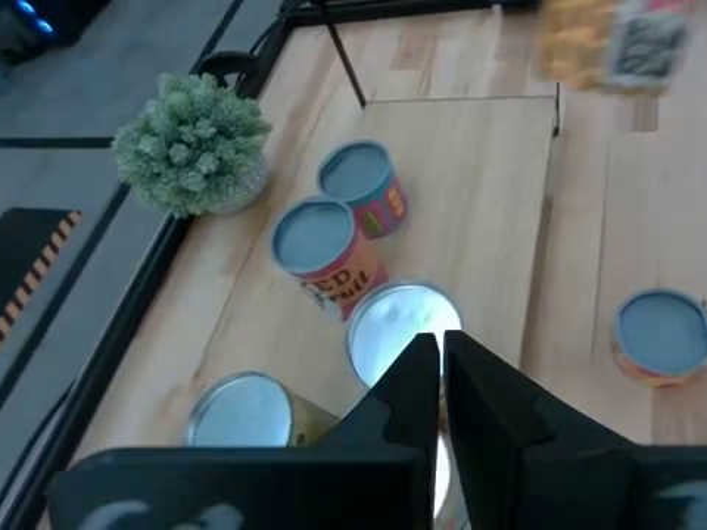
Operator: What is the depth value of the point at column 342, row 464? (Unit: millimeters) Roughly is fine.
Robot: 35
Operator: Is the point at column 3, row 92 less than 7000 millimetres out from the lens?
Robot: Yes
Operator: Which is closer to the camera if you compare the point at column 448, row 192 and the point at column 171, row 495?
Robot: point at column 171, row 495
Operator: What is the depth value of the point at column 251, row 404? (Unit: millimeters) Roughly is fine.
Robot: 278
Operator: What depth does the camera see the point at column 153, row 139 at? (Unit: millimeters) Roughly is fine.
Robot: 465
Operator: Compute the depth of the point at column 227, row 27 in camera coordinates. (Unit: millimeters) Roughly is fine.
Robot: 2702
